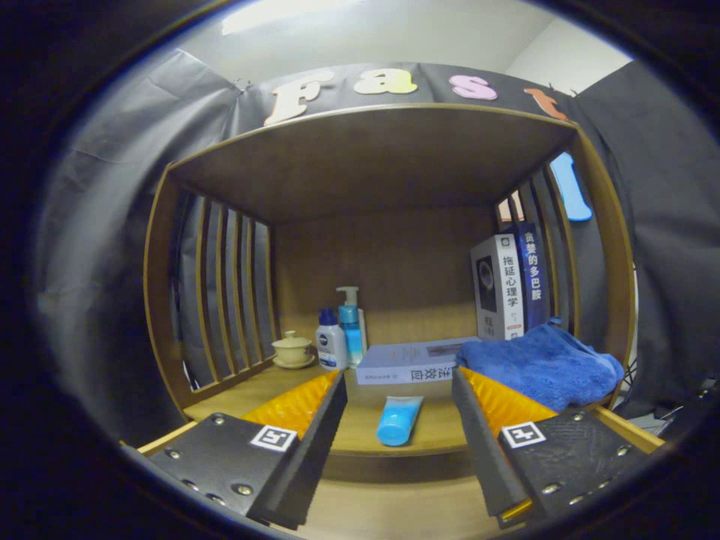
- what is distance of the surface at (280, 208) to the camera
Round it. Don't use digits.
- Twenty inches
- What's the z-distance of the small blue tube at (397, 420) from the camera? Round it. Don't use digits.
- Eight inches
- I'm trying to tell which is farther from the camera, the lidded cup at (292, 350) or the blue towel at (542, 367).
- The lidded cup
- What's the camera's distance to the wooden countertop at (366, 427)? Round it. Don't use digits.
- Nine inches
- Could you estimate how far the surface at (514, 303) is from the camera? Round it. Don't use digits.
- Thirteen inches
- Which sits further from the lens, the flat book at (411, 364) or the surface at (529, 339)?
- The flat book at (411, 364)
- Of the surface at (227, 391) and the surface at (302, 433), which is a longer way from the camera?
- The surface at (227, 391)
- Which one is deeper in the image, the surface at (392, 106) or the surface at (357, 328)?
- The surface at (357, 328)
